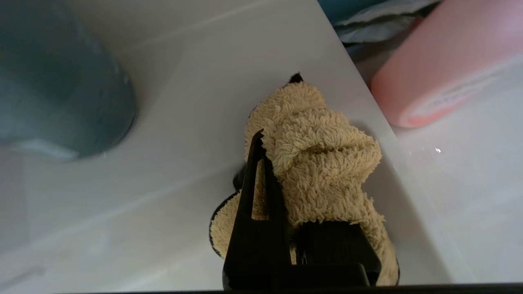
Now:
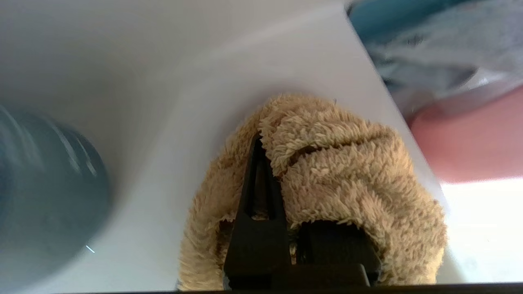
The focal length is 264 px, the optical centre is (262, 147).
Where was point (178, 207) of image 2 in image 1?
[192, 118]
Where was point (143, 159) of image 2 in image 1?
[168, 86]
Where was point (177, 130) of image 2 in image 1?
[194, 67]
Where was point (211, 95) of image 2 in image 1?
[219, 44]
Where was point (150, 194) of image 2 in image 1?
[172, 109]
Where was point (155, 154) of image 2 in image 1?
[177, 82]
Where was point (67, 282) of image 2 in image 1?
[111, 166]
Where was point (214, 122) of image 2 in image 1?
[220, 62]
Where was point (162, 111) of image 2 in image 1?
[183, 54]
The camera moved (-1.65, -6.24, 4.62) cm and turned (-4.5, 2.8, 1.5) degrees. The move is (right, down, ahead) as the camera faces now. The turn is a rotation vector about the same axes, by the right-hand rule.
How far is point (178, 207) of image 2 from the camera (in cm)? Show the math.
In image 1: (192, 118)
Lens distortion: small
Without the rotation = (192, 118) rotated by (4.5, -2.8, -1.5) degrees = (176, 98)
Disparity in y = 98 - 207 = -109 px
Pixels from centre = 98 - 147 = -49 px
Depth = (focal length * move down - pixels from centre * move ahead) / disparity = (264 * (-6.24) - (-49) * 4.62) / (-109) = (-1647.36 - (-226.38)) / (-109) = -1420.98 / (-109) = 13.0 cm
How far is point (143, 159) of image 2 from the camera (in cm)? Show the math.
In image 1: (168, 86)
Lens distortion: small
Without the rotation = (168, 86) rotated by (4.5, -2.8, -1.5) degrees = (149, 65)
Disparity in y = 65 - 159 = -94 px
Pixels from centre = 65 - 147 = -82 px
Depth = (focal length * move down - pixels from centre * move ahead) / disparity = (264 * (-6.24) - (-82) * 4.62) / (-94) = (-1647.36 - (-378.84)) / (-94) = -1268.52 / (-94) = 13.5 cm
